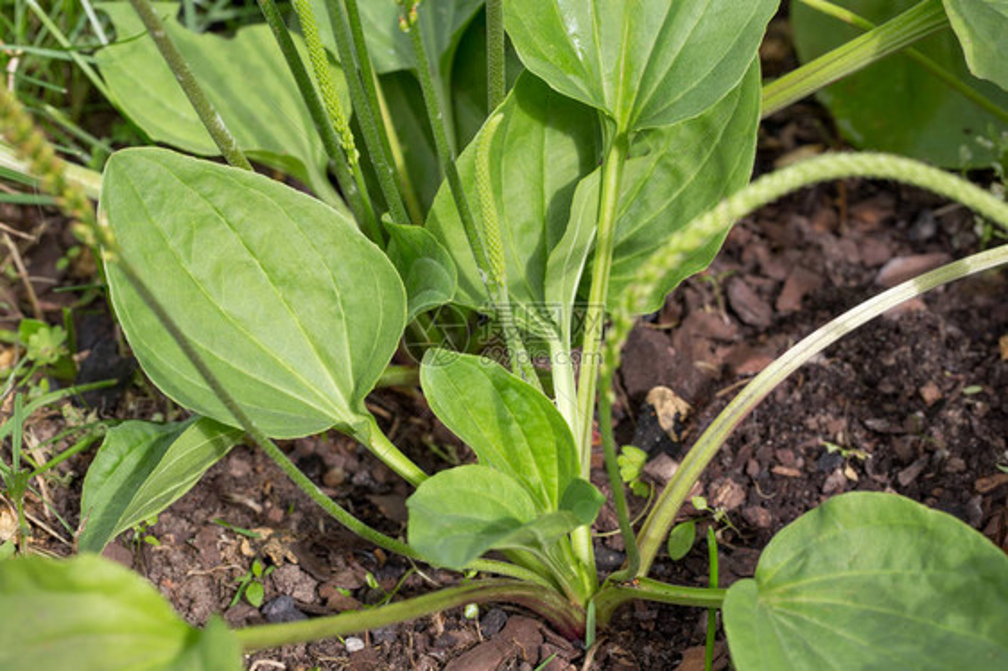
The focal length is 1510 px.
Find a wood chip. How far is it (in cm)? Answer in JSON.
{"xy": [910, 268], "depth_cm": 54.4}
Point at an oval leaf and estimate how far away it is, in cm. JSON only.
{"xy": [252, 293], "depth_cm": 42.8}
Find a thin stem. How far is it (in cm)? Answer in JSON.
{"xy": [596, 320], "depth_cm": 44.3}
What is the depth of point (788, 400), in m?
0.498
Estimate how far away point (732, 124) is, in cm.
45.3
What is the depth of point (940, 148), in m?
0.563
